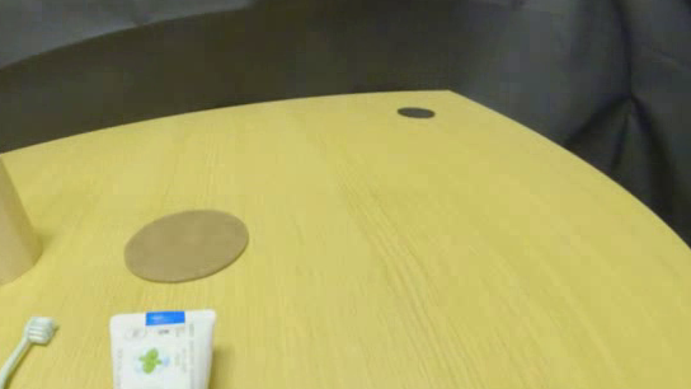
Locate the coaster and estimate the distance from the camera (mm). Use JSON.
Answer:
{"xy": [186, 245], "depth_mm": 271}

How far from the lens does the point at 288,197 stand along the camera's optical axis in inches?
13.36

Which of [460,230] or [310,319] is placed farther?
[460,230]

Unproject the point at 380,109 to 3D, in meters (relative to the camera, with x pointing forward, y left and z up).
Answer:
(0.590, -0.059, 0.138)

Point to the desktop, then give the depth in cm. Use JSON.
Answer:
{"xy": [431, 322], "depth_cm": 20.6}

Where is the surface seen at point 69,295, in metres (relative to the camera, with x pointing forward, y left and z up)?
(0.213, 0.177, -0.073)

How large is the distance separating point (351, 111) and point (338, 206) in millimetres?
299

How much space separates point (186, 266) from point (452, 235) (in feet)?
0.616

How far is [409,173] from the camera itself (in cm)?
38.3

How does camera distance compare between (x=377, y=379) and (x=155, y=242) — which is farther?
(x=155, y=242)

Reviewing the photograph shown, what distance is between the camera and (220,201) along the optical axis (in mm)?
334

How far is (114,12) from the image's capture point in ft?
1.715

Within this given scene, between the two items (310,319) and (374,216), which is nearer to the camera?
(310,319)

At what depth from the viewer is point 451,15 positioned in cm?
62.4

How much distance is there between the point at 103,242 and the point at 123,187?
11.8cm

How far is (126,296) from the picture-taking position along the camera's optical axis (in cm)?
21.7

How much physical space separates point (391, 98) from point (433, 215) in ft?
1.281

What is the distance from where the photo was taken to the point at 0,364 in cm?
14.8

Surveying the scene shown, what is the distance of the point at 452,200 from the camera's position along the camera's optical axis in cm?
33.5
